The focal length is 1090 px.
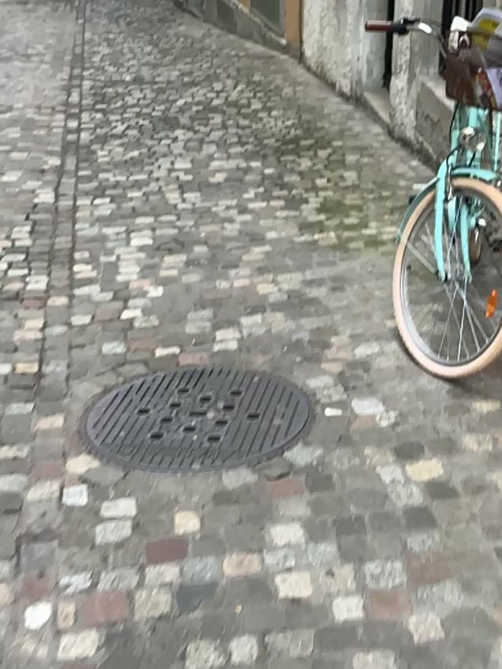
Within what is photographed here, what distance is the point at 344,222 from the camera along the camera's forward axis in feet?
15.9

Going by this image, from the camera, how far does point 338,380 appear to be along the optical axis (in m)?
3.52

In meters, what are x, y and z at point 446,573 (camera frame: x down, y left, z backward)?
(0.55, -0.45, -2.53)

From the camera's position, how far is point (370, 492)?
2.88 m

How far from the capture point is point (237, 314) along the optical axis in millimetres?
4062

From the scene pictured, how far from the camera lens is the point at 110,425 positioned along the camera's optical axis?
11.0 ft

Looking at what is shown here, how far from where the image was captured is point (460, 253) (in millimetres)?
4267

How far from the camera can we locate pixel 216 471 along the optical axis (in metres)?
3.04

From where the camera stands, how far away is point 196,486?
2972 mm

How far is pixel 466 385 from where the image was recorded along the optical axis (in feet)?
11.1
